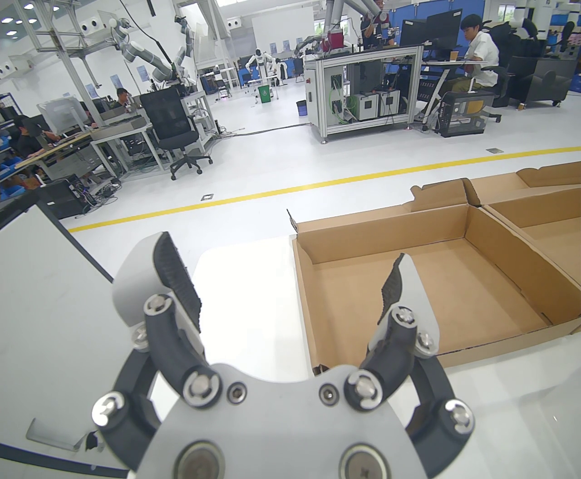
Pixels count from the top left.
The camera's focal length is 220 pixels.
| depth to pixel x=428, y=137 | 250.6 cm |
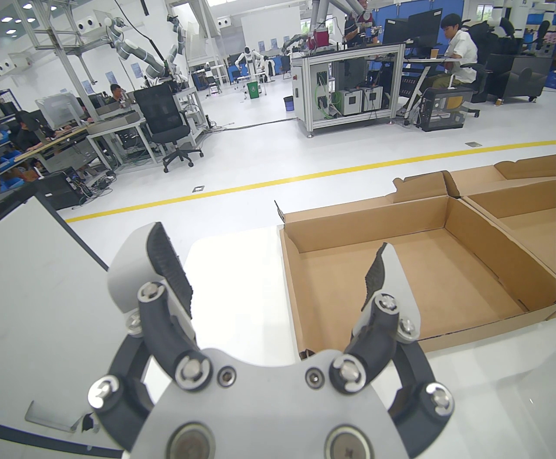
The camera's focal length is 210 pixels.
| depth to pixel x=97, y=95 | 337.4 cm |
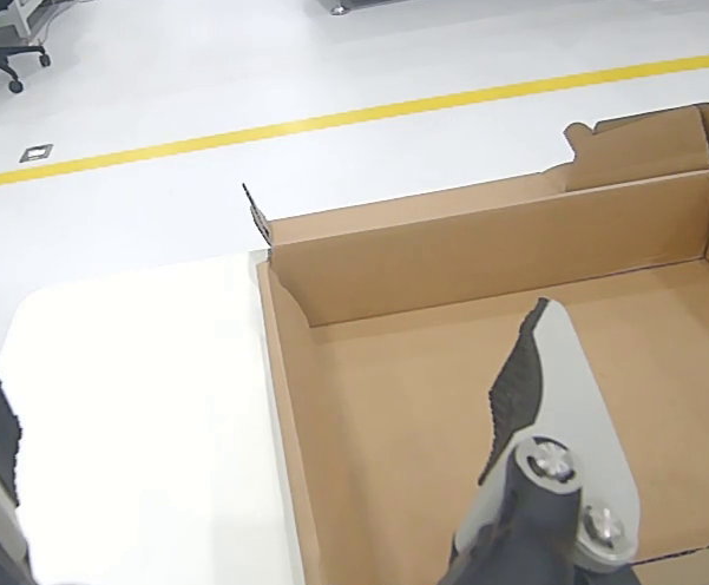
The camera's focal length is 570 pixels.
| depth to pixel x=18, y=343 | 40.6 cm |
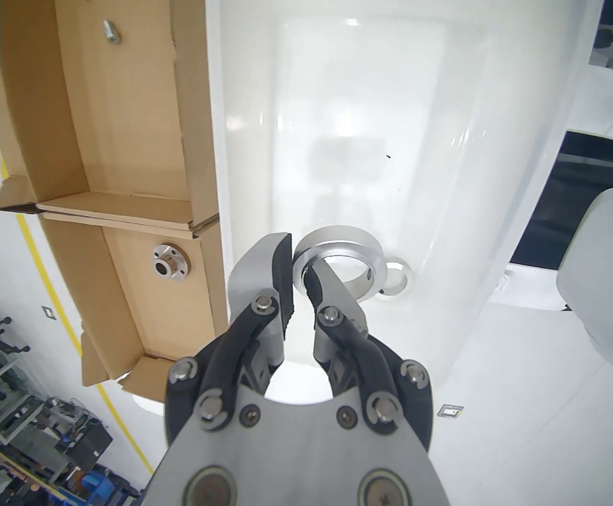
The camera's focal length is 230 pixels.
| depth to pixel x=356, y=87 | 19.3 cm |
